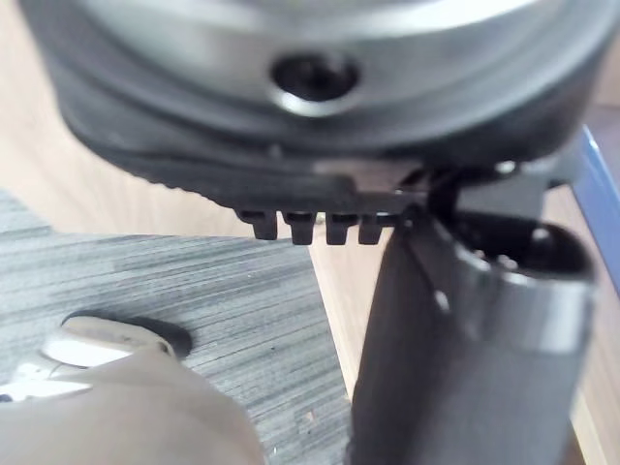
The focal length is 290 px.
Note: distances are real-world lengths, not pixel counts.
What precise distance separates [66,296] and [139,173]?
0.565 metres

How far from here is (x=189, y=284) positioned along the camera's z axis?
553 millimetres

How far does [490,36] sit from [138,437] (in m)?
0.177

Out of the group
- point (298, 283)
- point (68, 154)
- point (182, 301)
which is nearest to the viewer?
point (68, 154)

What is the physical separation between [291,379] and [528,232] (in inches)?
24.46

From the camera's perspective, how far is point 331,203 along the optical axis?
3.08 inches

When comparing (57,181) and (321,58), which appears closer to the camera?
(321,58)

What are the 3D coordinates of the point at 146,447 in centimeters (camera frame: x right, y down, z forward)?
(-7.5, 8.5, 12.3)

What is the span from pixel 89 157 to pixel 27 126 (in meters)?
0.055

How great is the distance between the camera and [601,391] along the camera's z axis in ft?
0.880

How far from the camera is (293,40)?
0.043 metres

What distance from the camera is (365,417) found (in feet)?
0.208

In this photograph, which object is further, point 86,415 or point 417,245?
point 86,415

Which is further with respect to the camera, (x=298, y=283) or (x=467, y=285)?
(x=298, y=283)

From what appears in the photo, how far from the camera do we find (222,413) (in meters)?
0.161

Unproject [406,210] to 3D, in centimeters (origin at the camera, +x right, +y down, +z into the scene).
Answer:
(1.8, -0.8, 6.1)

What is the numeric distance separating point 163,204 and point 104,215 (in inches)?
3.56

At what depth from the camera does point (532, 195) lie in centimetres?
5.1

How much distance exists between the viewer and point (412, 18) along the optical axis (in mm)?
39

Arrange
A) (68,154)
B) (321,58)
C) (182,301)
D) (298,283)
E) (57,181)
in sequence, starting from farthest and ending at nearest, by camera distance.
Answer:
(298,283) → (182,301) → (57,181) → (68,154) → (321,58)

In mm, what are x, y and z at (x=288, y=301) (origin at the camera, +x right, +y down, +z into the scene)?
(-76, 116, 630)

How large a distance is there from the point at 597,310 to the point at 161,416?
1.268ft

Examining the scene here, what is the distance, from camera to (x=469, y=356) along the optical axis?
45mm
